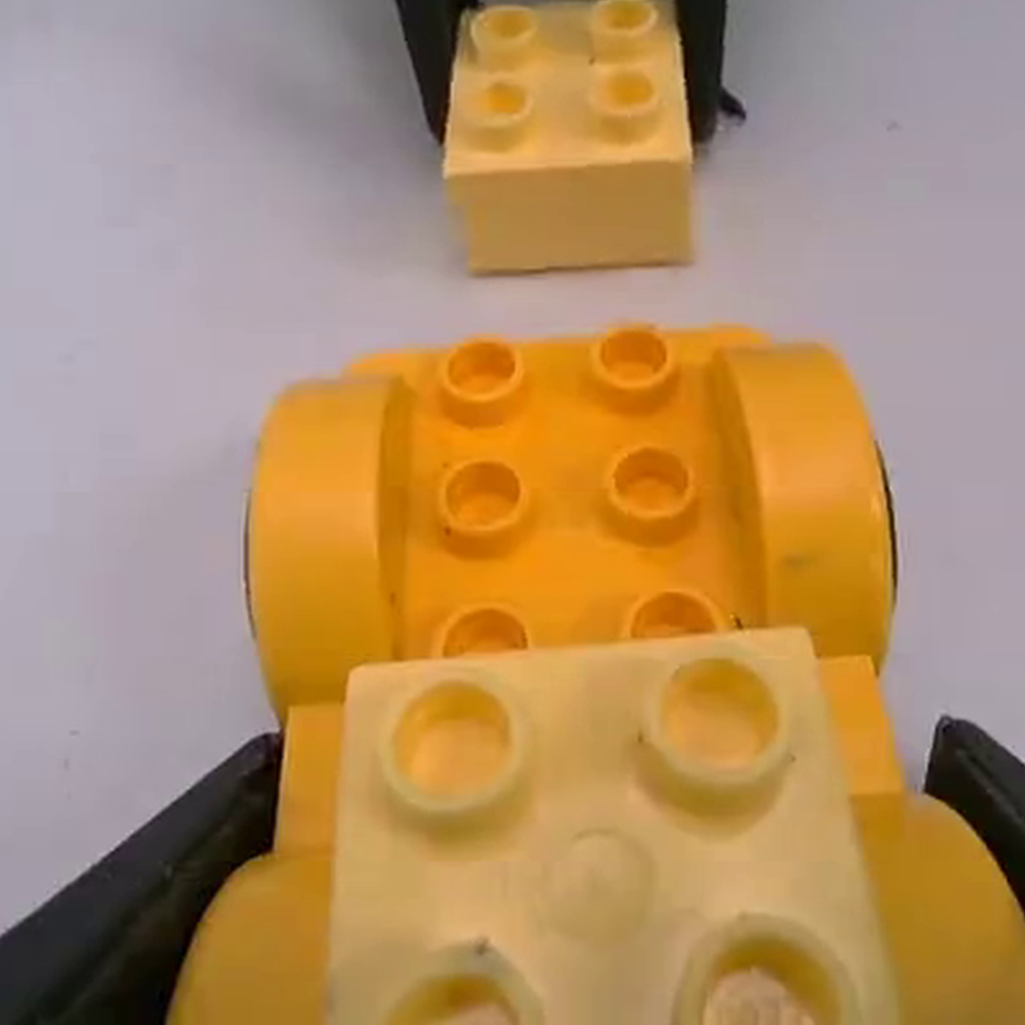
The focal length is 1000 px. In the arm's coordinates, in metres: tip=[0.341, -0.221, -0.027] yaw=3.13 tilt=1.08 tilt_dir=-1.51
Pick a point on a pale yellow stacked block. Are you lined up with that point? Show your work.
Pale yellow stacked block: pixel (593, 885)
Spot straight below the gripper: (613, 782)
Error right in the image ≈ 0.002 m
Error up in the image ≈ -0.015 m
Image right, in the arm's axes = (cos(yaw), sin(yaw)) = (cos(3.13), sin(3.13)) = (-1.000, 0.012)
Image up, in the arm's axes = (-sin(yaw), cos(yaw)) = (-0.012, -1.000)
Move = error right × image right + error up × image up = 0.002 × (-1.000, 0.012) + (-0.015) × (-0.012, -1.000) = (-0.002, 0.015) m
Goal = tip + move = (0.341, -0.221) + (-0.002, 0.015) = (0.339, -0.206) m
Distance to move = √((-0.002)² + 0.015²) = 0.015 m
Lined up (within 0.02 m)? 0.015 < 0.02, so yes
